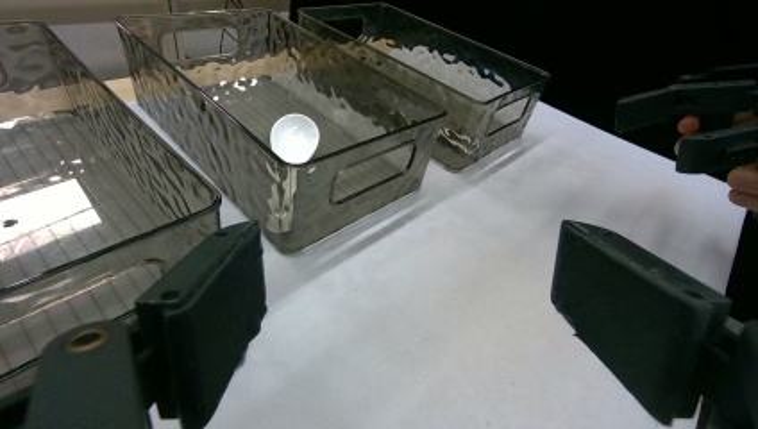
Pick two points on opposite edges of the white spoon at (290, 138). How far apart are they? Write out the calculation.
Actual size ≈ 4.2 cm
Edges: (270, 138), (319, 138)
Size in the image = 319 - 270 = 49 px
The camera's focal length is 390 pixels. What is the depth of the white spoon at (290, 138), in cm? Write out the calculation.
Depth = focal length × actual size / size in the image = 390 × 4.2 / 49 = 33.4 cm
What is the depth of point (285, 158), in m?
0.326
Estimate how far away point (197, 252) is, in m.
0.071
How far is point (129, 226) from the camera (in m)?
0.258
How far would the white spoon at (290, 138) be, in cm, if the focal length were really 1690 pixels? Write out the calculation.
Depth = focal length × actual size / size in the image = 1690 × 4.2 / 49 = 144.9 cm
